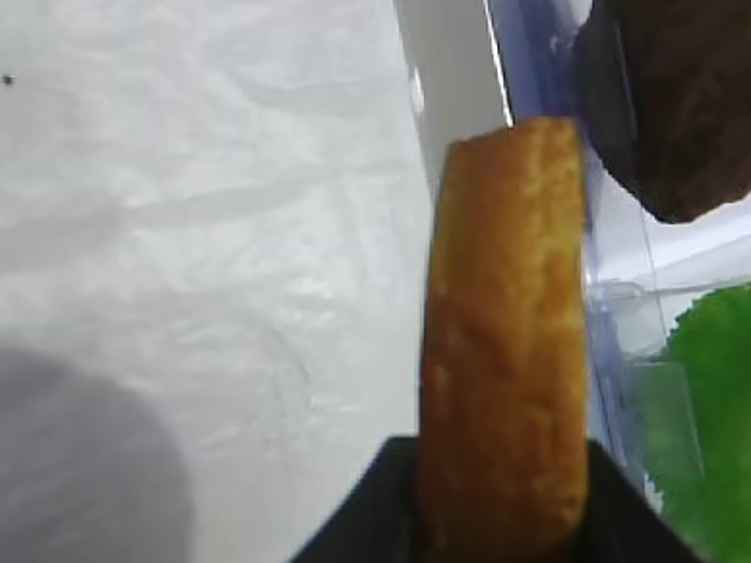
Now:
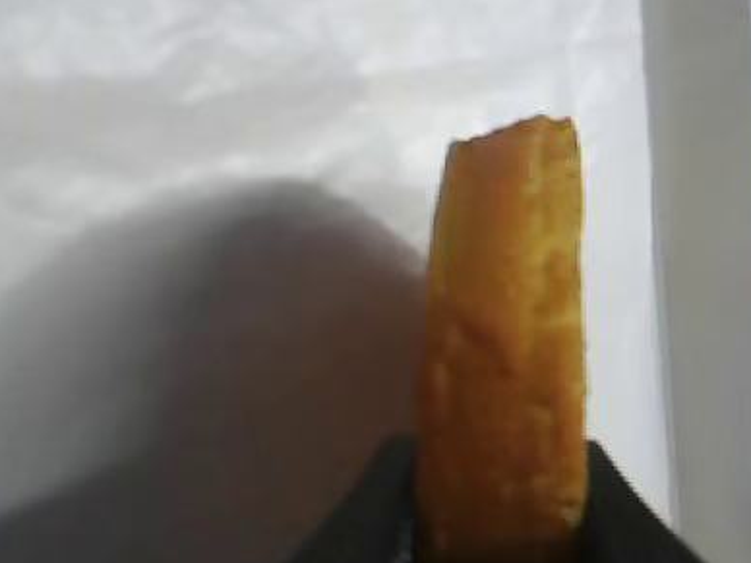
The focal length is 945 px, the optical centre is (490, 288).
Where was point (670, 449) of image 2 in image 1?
hidden
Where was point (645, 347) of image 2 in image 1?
hidden
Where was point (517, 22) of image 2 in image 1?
[290, 155]
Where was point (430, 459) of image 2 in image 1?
on the gripper
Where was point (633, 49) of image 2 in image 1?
[416, 168]
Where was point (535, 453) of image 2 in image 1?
moved
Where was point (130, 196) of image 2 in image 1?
out of view
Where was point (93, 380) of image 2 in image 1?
out of view
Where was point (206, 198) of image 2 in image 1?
out of view
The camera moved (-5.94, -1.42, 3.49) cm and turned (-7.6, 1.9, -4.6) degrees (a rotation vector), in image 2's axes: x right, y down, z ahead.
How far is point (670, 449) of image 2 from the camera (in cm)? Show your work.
In image 1: hidden, so can't triangulate
Depth by eye ≈ 25.5 cm
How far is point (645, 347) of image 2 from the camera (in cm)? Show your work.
In image 1: hidden, so can't triangulate
Depth by eye ≈ 24.1 cm
